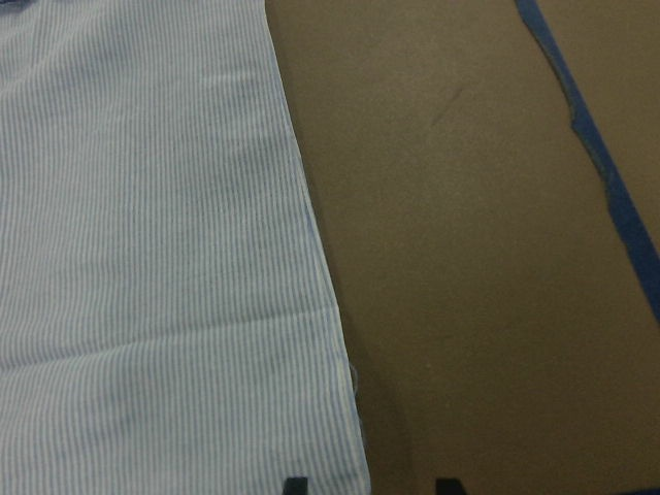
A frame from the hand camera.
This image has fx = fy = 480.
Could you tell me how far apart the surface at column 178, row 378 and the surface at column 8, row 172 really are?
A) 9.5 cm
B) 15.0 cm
B
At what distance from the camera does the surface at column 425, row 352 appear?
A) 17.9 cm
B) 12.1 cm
A
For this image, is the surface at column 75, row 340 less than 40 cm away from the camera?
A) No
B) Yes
B
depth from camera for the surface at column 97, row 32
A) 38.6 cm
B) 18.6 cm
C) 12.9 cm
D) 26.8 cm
D
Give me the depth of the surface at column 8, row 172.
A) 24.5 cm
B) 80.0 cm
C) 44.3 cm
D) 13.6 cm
A
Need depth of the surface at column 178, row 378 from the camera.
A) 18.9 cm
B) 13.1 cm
A
